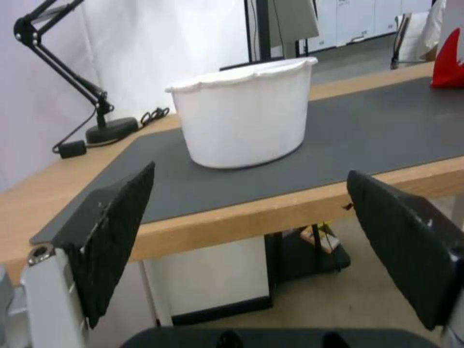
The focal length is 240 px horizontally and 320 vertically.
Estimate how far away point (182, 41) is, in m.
0.808
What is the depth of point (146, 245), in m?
0.263
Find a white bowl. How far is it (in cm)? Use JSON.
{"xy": [242, 115], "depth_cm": 29.5}
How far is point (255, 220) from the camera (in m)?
0.258
